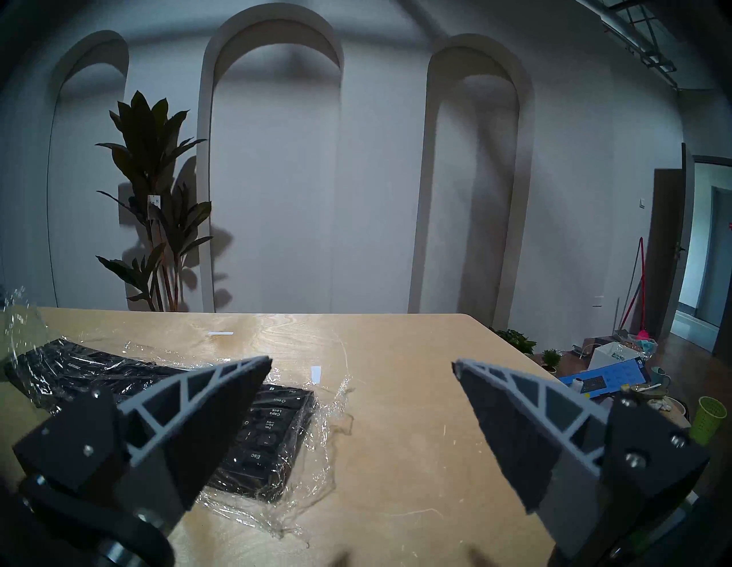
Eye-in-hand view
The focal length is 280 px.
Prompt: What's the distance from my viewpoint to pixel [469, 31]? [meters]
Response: roughly 1.53 m

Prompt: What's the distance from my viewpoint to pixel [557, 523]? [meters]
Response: roughly 0.05 m

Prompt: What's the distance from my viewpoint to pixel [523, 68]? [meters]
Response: roughly 1.66 m

